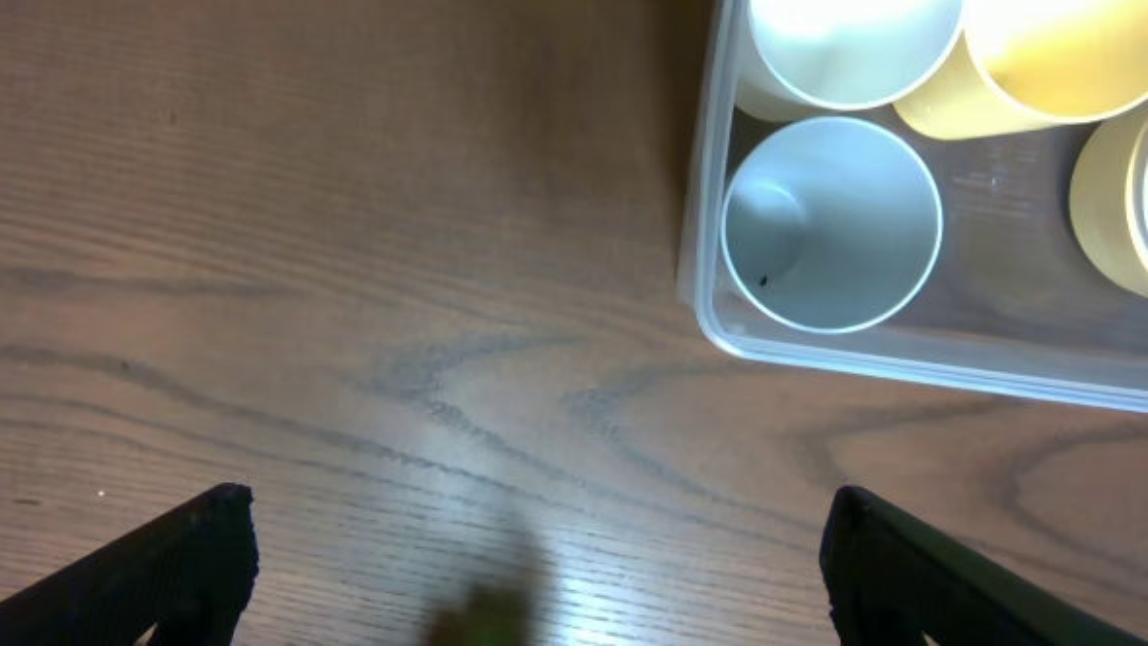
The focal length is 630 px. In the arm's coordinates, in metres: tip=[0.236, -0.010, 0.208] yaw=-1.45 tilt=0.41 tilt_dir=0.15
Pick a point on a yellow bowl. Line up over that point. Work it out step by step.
Yellow bowl: at (1106, 189)
Where the gripper would land: (533, 345)
Offset right in the picture ~ 0.248 m
Offset up in the picture ~ 0.075 m
Picture right, in the arm's axes = (cos(yaw), sin(yaw)) = (cos(-1.45), sin(-1.45)) = (0.121, -0.993)
Picture up, in the arm's axes = (-sin(yaw), cos(yaw)) = (0.993, 0.121)
Move = offset right * picture right + offset up * picture up = 0.248 * (0.121, -0.993) + 0.075 * (0.993, 0.121) = (0.104, -0.237) m
New position = tip + move = (0.236, -0.010) + (0.104, -0.237) = (0.340, -0.247) m
Length of the move = sqrt(0.104**2 + (-0.237)**2) = 0.259 m
Lined up already (within 0.02 m)? 0.259 >= 0.02, so no
